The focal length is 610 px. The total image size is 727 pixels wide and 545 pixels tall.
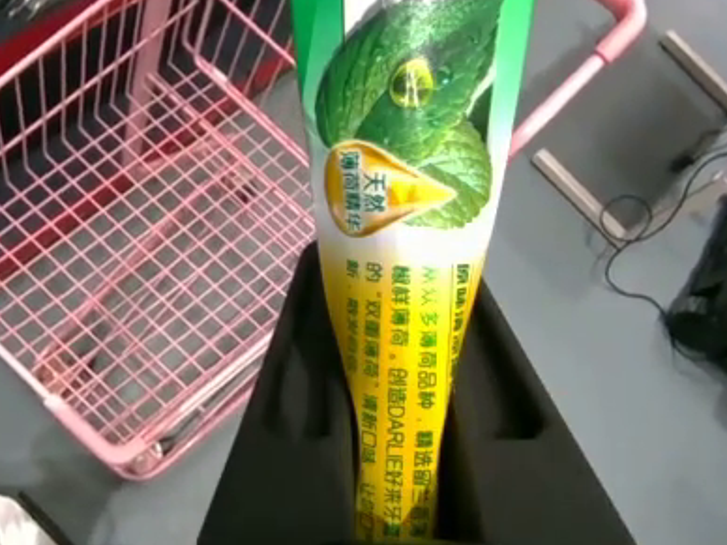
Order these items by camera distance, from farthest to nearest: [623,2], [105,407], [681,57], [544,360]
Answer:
[681,57], [544,360], [105,407], [623,2]

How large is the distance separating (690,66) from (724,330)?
89.1cm

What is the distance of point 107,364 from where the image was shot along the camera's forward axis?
3.736 feet

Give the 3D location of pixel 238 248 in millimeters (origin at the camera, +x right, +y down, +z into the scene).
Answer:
(-272, -50, 1296)

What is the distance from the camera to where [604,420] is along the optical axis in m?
1.456

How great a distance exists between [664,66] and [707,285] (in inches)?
28.72

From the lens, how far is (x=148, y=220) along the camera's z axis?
4.129ft

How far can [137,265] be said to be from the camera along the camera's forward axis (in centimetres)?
122.0

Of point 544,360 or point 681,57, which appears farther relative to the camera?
point 681,57

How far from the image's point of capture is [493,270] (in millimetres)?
1447

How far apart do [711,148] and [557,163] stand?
1.879ft

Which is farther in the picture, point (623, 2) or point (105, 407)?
point (105, 407)

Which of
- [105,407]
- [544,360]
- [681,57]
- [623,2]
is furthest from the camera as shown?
[681,57]

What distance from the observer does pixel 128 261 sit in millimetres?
1213

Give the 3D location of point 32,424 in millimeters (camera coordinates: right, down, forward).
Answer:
(-624, 286, 1108)

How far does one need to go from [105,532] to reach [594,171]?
4.686ft

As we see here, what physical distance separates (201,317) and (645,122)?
134.8 centimetres

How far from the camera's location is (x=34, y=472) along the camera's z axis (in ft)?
3.587

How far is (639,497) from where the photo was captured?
1435 mm

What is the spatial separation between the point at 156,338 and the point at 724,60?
6.375 ft

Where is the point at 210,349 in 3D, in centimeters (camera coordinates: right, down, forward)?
(-31.2, 15.6, 121.4)

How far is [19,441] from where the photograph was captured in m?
1.095
